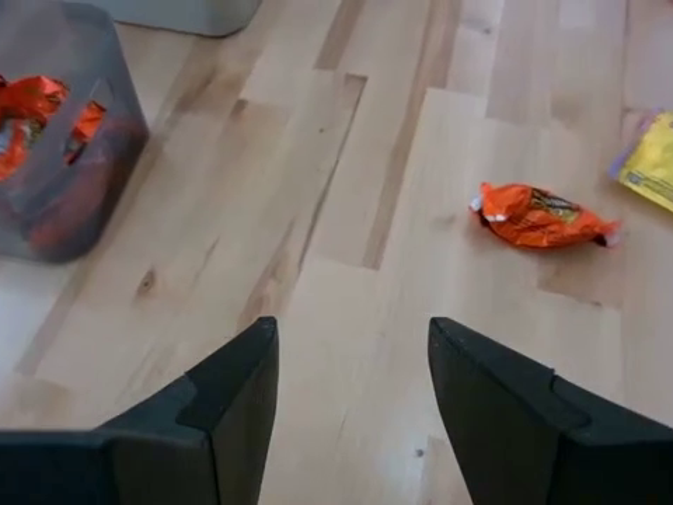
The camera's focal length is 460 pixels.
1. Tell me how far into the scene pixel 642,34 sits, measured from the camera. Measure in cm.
~35.9 cm
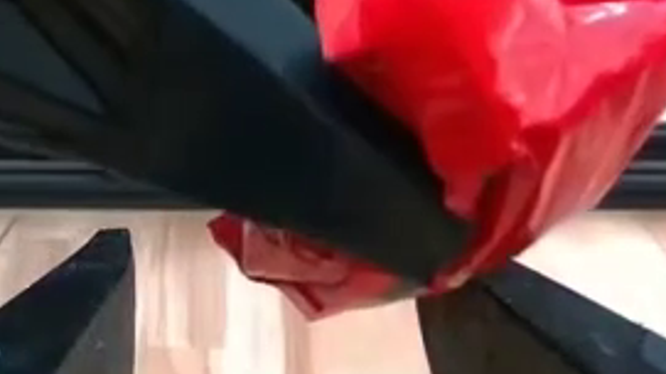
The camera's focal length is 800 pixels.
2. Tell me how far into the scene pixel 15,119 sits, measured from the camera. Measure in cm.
~9.7 cm
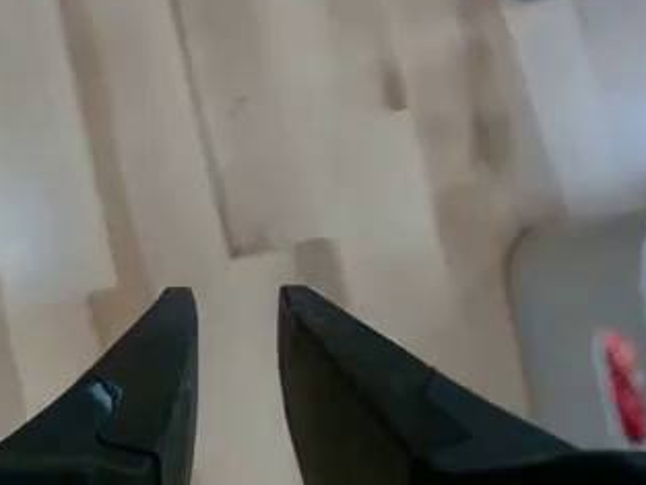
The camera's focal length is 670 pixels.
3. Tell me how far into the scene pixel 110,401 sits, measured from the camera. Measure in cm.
~6.5 cm
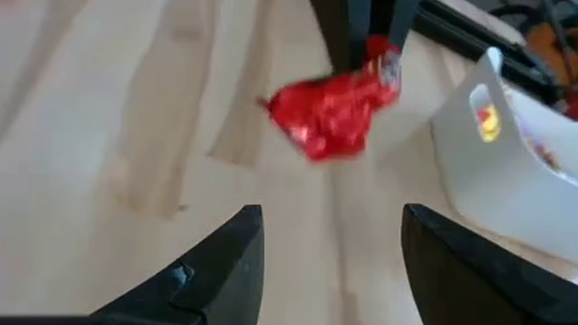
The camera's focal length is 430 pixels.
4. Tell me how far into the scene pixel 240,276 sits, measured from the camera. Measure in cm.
~7.5 cm
